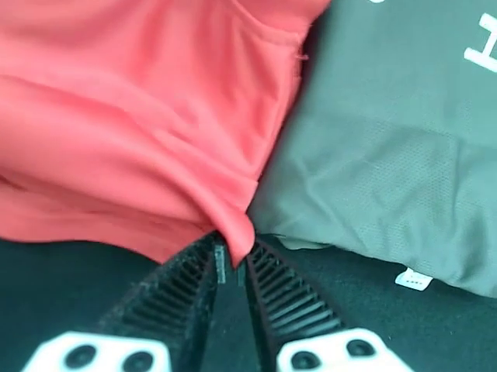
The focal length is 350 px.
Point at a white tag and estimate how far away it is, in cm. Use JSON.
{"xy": [410, 277], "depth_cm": 17.1}
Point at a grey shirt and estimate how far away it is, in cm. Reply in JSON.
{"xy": [388, 155], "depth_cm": 14.1}
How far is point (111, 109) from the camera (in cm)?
12.8
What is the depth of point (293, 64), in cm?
12.9
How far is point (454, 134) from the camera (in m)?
0.148
